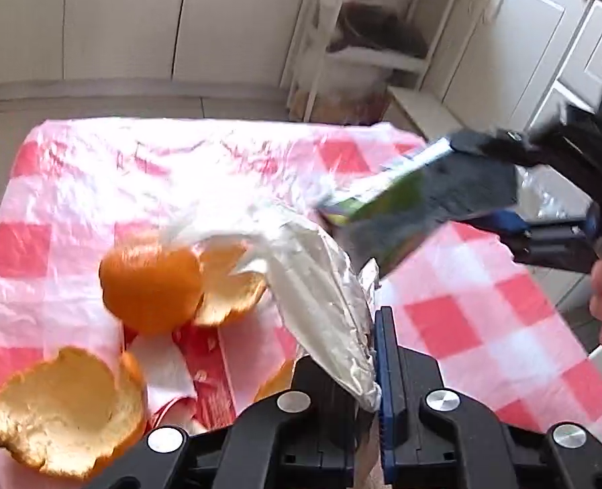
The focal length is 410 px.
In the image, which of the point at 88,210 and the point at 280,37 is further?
the point at 280,37

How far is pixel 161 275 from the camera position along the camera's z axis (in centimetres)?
24.1

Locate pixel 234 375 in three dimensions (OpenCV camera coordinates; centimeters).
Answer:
(-4.4, 8.3, 25.2)

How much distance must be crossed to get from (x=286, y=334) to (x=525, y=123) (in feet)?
2.755

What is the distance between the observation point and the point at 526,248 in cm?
25.9

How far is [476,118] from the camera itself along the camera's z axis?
3.260 ft

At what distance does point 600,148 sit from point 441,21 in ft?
3.630

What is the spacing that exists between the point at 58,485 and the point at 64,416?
0.041 meters

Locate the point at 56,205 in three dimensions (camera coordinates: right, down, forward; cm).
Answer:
(-20.8, -2.9, 30.5)

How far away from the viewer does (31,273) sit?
257 millimetres

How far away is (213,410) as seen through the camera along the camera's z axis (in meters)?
0.231

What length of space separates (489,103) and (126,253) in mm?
986

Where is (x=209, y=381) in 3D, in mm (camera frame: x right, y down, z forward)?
(-59, 85, 245)

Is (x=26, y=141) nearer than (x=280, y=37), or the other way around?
(x=26, y=141)

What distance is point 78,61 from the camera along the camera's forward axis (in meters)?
1.049

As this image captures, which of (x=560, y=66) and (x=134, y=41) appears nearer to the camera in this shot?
(x=560, y=66)

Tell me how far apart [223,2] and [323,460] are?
1.246 metres

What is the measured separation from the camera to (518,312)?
342mm

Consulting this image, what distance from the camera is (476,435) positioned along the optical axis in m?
0.067

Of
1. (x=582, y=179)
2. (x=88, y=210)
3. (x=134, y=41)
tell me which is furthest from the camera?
(x=134, y=41)

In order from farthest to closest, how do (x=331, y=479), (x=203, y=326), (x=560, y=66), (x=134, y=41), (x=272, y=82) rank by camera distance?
(x=272, y=82) > (x=134, y=41) > (x=560, y=66) > (x=203, y=326) > (x=331, y=479)

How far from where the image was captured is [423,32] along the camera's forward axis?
44.63 inches

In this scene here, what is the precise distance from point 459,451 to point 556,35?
97.2cm
